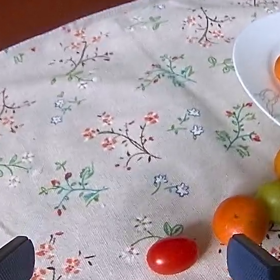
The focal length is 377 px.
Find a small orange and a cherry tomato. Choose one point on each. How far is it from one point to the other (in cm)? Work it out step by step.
Small orange: at (240, 219), depth ≈ 18.5 cm
Cherry tomato: at (172, 255), depth ≈ 18.5 cm
Difference across the image ≈ 3.9 cm
Depth difference = 18.5 − 18.5 = 0.0 cm
Distance = √(difference across the image² + depth difference²) = √(3.9² + 0.0²) = 3.9 cm
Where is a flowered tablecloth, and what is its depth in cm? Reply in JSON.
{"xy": [81, 131], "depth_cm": 27.0}
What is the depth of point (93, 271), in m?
0.198
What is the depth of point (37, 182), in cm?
24.2
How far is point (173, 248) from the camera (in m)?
0.186
